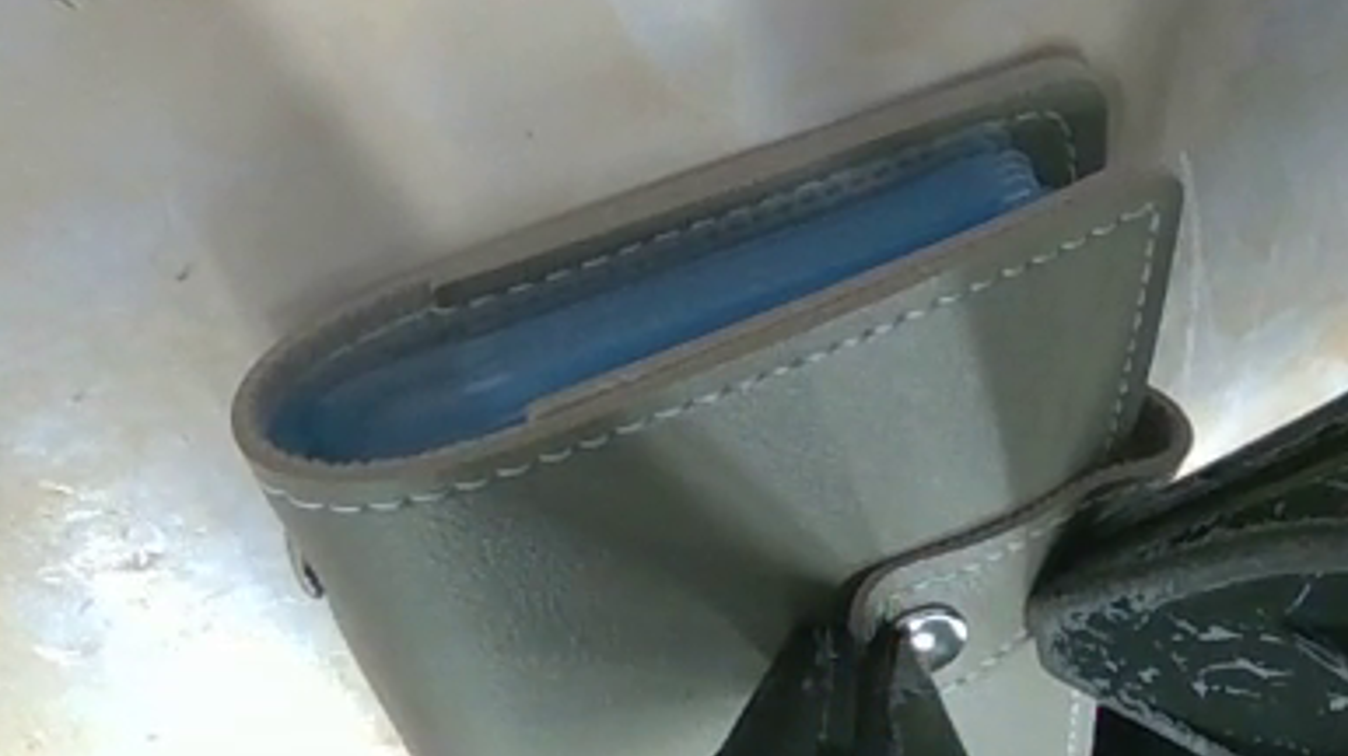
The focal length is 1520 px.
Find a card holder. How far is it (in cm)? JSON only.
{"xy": [754, 404], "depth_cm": 12.0}
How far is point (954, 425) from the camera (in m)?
0.133
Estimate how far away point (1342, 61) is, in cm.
14.2
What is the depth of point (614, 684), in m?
0.136
